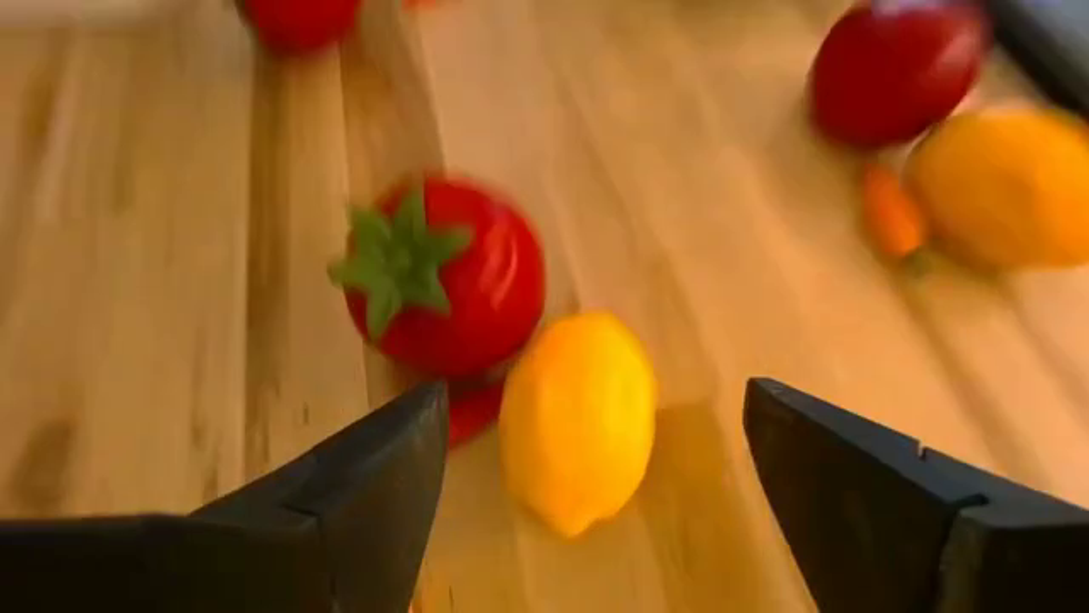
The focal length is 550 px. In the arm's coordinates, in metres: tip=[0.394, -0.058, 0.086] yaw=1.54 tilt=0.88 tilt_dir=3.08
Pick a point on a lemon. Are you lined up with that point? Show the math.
Lemon: at (579, 418)
Where the gripper would land, going straight down: (584, 467)
Offset right in the image ~ -0.001 m
Offset up in the image ~ 0.013 m
Image right, in the arm's axes = (cos(yaw), sin(yaw)) = (cos(1.54), sin(1.54)) = (0.031, 1.000)
Image up, in the arm's axes = (-sin(yaw), cos(yaw)) = (-1.000, 0.031)
Move = offset right * image right + offset up * image up = -0.001 * (0.031, 1.000) + 0.013 * (-1.000, 0.031) = (-0.013, -0.001) m
Goal = tip + move = (0.394, -0.058) + (-0.013, -0.001) = (0.381, -0.059) m
Distance to move = sqrt((-0.013)**2 + (-0.001)**2) = 0.013 m
Lined up (within 0.02 m)? 0.013 < 0.02, so yes
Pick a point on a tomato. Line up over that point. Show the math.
Tomato: at (441, 271)
Where the gripper would land, going straight down: (584, 467)
Offset right in the image ~ -0.043 m
Offset up in the image ~ 0.051 m
Image right, in the arm's axes = (cos(yaw), sin(yaw)) = (cos(1.54), sin(1.54)) = (0.031, 1.000)
Image up, in the arm's axes = (-sin(yaw), cos(yaw)) = (-1.000, 0.031)
Move = offset right * image right + offset up * image up = -0.043 * (0.031, 1.000) + 0.051 * (-1.000, 0.031) = (-0.052, -0.041) m
Goal = tip + move = (0.394, -0.058) + (-0.052, -0.041) = (0.342, -0.099) m
Distance to move = sqrt((-0.052)**2 + (-0.041)**2) = 0.066 m
Lined up before moving (within 0.02 m)? 0.066 >= 0.02, so no
